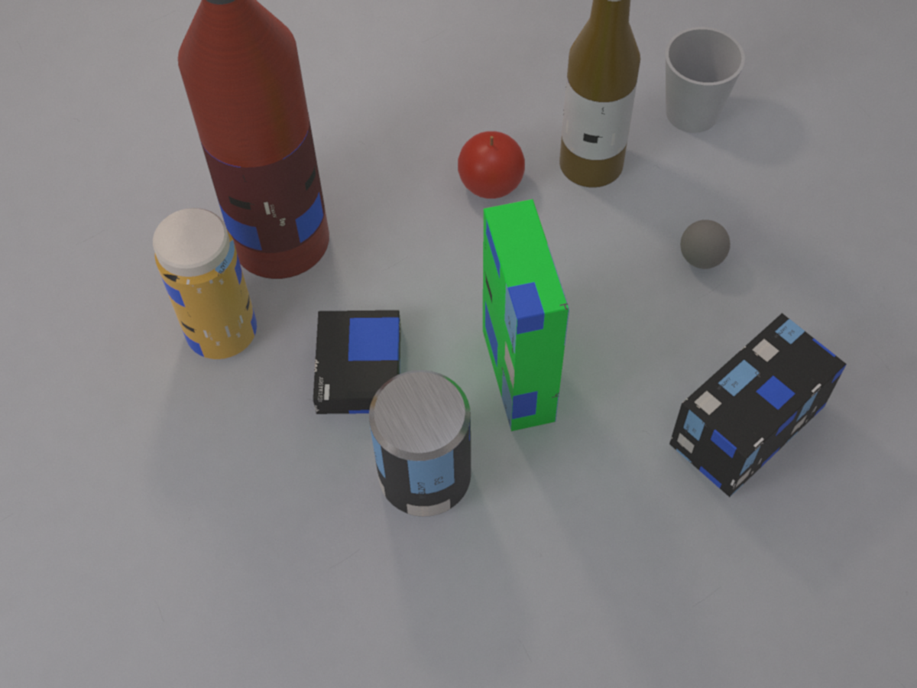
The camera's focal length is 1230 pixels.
1. Could you estimate how far the ball at pixel (705, 244) is from the camera in inches? Digits only.
41.3
2. Say the depth of the point at (258, 242). Give it in inches. Digits only.
40.8
3. Please tell me the depth of the box at pixel (523, 313) as seen from the camera. Give it in inches. Digits only.
33.7
